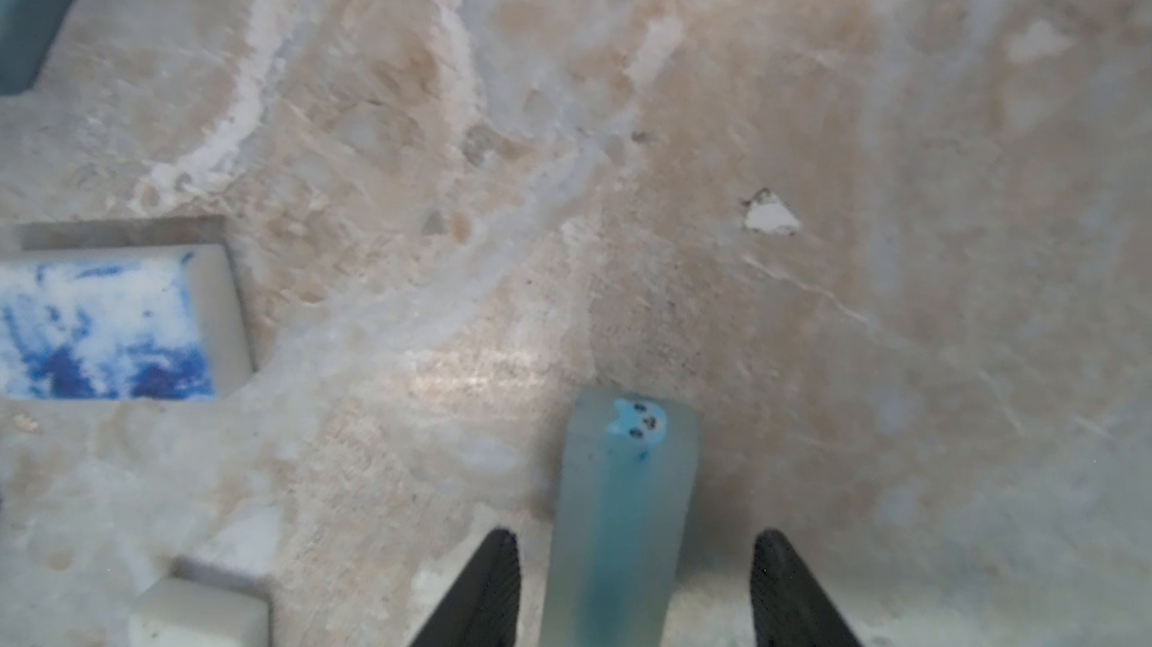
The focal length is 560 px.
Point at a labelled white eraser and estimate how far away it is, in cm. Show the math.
Location: (94, 323)
Edge pixels: (102, 249), (108, 400)
Span in the image = √((108 - 102)² + (400 - 249)²) = 151 px
Actual span ≈ 2.6 cm
Distance from the camera = focal length · actual span / span in the image = 560 · 2.6 / 151 = 9.6 cm
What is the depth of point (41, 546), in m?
0.12
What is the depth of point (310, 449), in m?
0.11
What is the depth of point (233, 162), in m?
0.10
